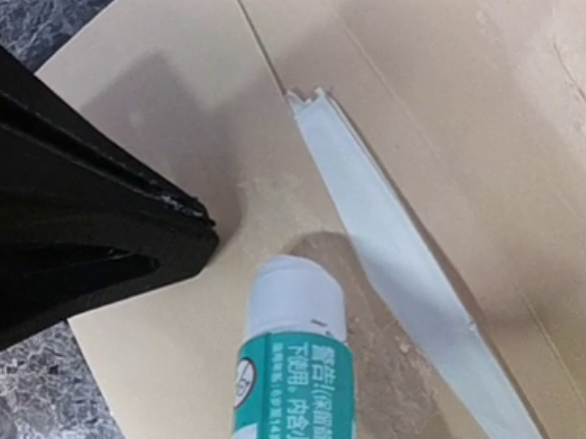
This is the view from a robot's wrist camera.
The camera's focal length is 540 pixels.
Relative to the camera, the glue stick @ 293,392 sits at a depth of 8.9cm.
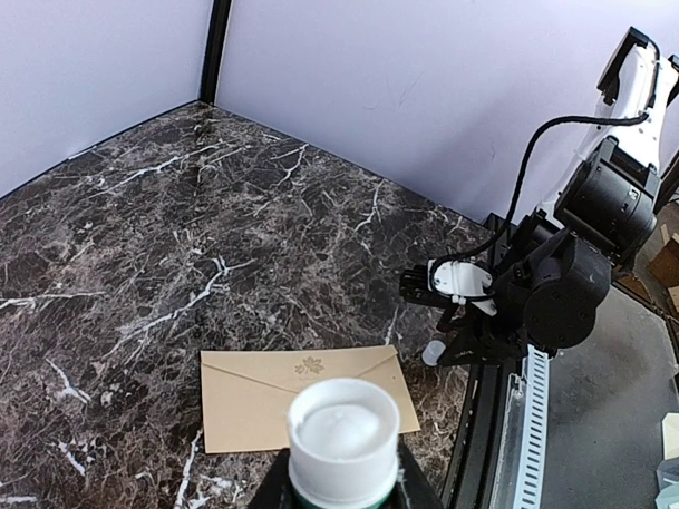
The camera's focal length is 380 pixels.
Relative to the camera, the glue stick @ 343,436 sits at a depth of 6.3cm.
